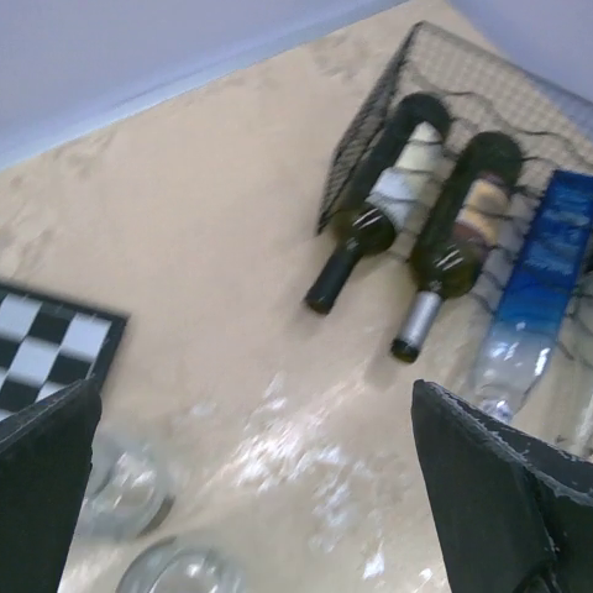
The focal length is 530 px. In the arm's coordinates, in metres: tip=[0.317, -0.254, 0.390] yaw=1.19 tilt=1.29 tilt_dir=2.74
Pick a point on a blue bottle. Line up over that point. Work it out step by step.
Blue bottle: at (517, 349)
Where the gripper would land: (236, 505)
Gap right in the image: about 0.254 m
Gap up in the image: about 0.134 m
Image right, in the arm's axes = (cos(yaw), sin(yaw)) = (cos(1.19), sin(1.19)) = (0.372, 0.928)
Image up, in the arm's axes = (-sin(yaw), cos(yaw)) = (-0.928, 0.372)
Move = gap right * image right + gap up * image up = 0.254 * (0.372, 0.928) + 0.134 * (-0.928, 0.372) = (-0.030, 0.286) m
Goal = tip + move = (0.317, -0.254) + (-0.030, 0.286) = (0.287, 0.032) m
Distance to move = sqrt((-0.030)^2 + 0.286^2) = 0.288 m
Already lined up (within 0.02 m)? 0.288 >= 0.02, so no
